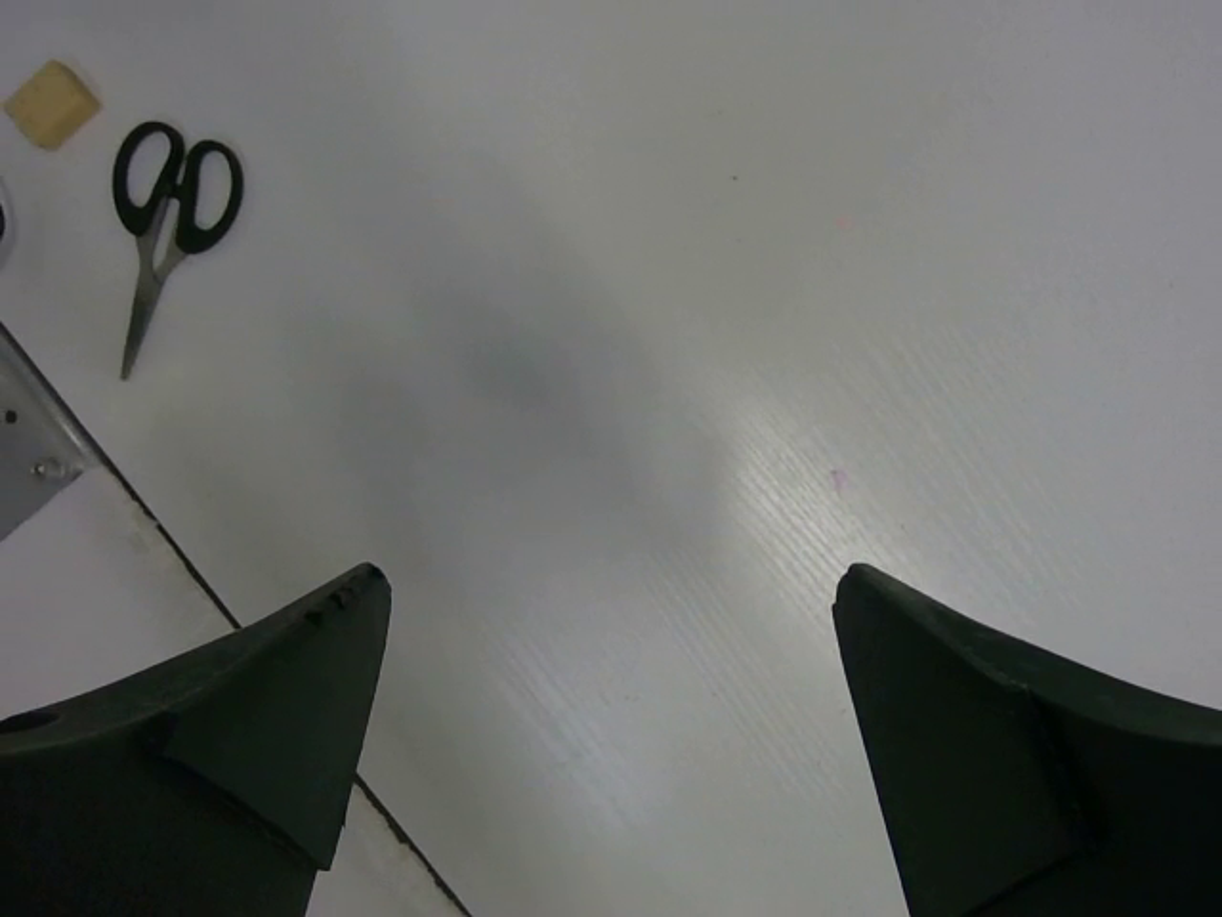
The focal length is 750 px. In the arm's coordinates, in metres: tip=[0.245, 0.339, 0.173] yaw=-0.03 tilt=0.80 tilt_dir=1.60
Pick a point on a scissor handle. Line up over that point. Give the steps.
Scissor handle: at (138, 218)
Spot straight below the gripper: (640, 499)
Offset right in the picture ~ -0.226 m
Offset up in the picture ~ 0.129 m
Picture right, in the arm's axes = (cos(yaw), sin(yaw)) = (cos(-0.03), sin(-0.03)) = (1.000, -0.030)
Picture up, in the arm's axes = (-sin(yaw), cos(yaw)) = (0.030, 1.000)
Move = offset right * picture right + offset up * picture up = -0.226 * (1.000, -0.030) + 0.129 * (0.030, 1.000) = (-0.222, 0.136) m
Goal = tip + move = (0.245, 0.339) + (-0.222, 0.136) = (0.023, 0.475) m
Length of the move = sqrt((-0.222)**2 + 0.136**2) = 0.260 m
Lined up already (within 0.02 m)? 0.260 >= 0.02, so no
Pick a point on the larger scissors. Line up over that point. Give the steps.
Larger scissors: at (176, 182)
Spot straight below the gripper: (640, 499)
Offset right in the picture ~ -0.208 m
Offset up in the picture ~ 0.146 m
Picture right, in the arm's axes = (cos(yaw), sin(yaw)) = (cos(-0.03), sin(-0.03)) = (1.000, -0.030)
Picture up, in the arm's axes = (-sin(yaw), cos(yaw)) = (0.030, 1.000)
Move = offset right * picture right + offset up * picture up = -0.208 * (1.000, -0.030) + 0.146 * (0.030, 1.000) = (-0.204, 0.152) m
Goal = tip + move = (0.245, 0.339) + (-0.204, 0.152) = (0.041, 0.491) m
Length of the move = sqrt((-0.204)**2 + 0.152**2) = 0.254 m
Lined up already (within 0.02 m)? 0.254 >= 0.02, so no
